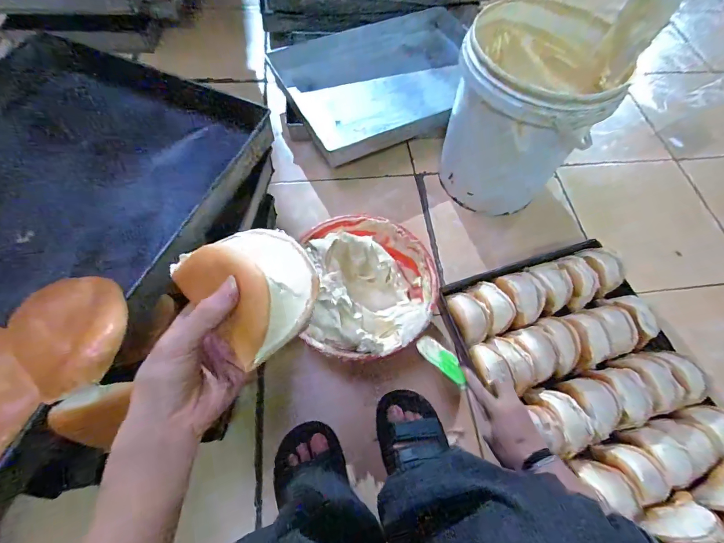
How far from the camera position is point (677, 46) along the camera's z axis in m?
1.144

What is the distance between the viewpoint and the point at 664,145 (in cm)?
101.3

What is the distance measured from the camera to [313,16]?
1.108 m

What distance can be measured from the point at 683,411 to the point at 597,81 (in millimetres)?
628

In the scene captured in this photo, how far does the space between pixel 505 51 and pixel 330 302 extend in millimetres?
697

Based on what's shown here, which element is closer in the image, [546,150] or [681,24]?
[546,150]

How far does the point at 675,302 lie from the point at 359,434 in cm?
89.1

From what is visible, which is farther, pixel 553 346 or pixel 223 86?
pixel 223 86

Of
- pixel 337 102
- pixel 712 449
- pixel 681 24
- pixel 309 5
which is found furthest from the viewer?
pixel 681 24

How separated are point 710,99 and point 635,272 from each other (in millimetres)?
648

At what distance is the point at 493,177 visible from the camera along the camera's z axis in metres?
0.779

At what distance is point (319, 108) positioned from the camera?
93.3 centimetres

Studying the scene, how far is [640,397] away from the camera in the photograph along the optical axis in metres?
0.629

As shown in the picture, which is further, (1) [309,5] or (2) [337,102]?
(1) [309,5]

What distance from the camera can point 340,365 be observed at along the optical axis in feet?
2.268

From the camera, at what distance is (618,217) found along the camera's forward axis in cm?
138.1

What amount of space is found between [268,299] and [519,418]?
16.15 inches

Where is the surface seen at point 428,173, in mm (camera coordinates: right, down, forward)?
(181, -264, 936)

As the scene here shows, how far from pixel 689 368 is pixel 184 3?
1664 millimetres

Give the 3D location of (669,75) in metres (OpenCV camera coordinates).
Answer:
(1.088, -0.695, 1.185)

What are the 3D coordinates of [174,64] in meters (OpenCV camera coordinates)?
(-0.644, -0.714, 1.217)

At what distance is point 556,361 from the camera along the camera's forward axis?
66.4 cm

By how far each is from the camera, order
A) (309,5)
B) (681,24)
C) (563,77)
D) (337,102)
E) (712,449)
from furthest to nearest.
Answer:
(681,24), (309,5), (337,102), (563,77), (712,449)
